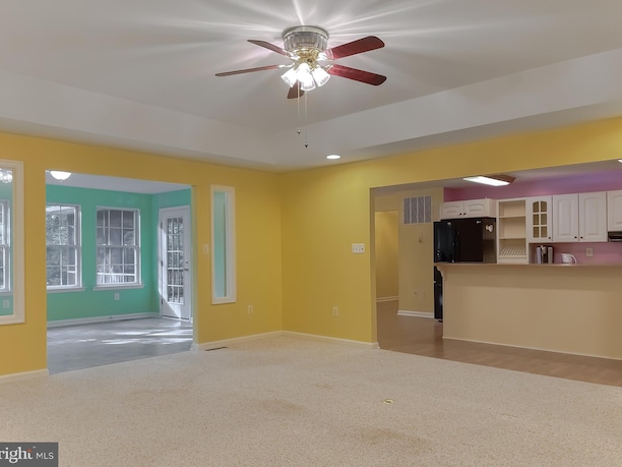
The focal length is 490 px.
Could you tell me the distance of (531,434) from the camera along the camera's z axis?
3.18 m

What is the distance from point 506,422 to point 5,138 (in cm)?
494

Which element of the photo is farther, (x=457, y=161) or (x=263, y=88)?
(x=457, y=161)

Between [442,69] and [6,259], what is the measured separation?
4427 mm

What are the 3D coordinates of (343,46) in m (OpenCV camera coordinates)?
(0.19, -1.11, 2.90)

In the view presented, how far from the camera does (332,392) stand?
4134mm

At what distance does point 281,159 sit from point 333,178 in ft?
2.47

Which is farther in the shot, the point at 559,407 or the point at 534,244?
the point at 534,244

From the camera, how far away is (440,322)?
26.8 feet

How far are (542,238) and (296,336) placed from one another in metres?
3.68

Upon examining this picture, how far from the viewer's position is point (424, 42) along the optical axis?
349cm

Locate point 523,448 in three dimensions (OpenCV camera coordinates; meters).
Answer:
(1.29, 1.30, 2.97)

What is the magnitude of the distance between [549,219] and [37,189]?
6284 millimetres

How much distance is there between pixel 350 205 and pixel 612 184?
359 centimetres

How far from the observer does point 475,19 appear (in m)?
3.17

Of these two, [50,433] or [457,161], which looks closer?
[50,433]

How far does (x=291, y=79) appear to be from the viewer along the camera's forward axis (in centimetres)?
330

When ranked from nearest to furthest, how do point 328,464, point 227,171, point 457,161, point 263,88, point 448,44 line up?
point 328,464
point 448,44
point 263,88
point 457,161
point 227,171

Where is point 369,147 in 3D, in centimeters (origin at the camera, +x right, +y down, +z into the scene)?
(65, -96, 540)

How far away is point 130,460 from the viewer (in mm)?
2820

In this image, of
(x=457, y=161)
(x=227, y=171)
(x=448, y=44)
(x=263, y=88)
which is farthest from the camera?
(x=227, y=171)

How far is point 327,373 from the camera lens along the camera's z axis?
4755 mm

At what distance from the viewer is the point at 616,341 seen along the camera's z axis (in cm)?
536
